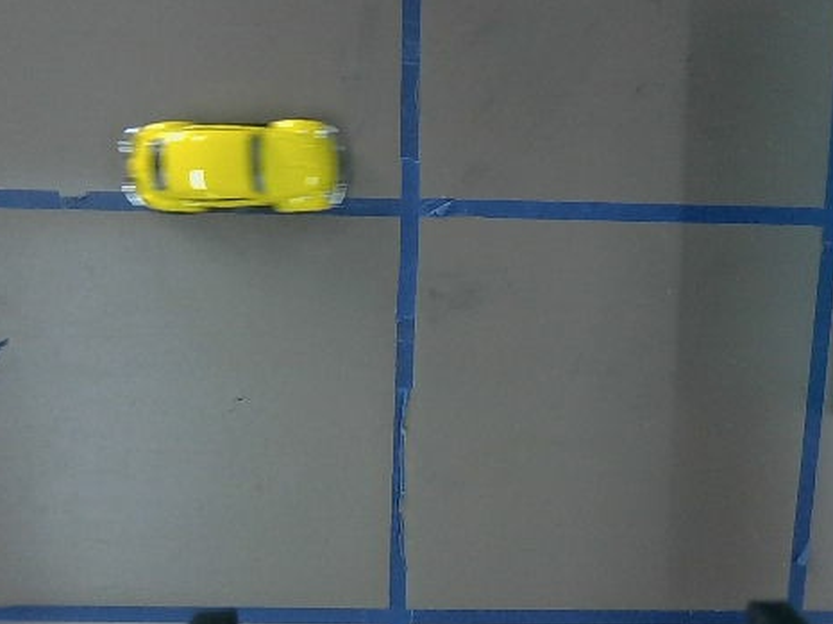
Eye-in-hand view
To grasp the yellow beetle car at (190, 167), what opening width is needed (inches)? 1.6 inches
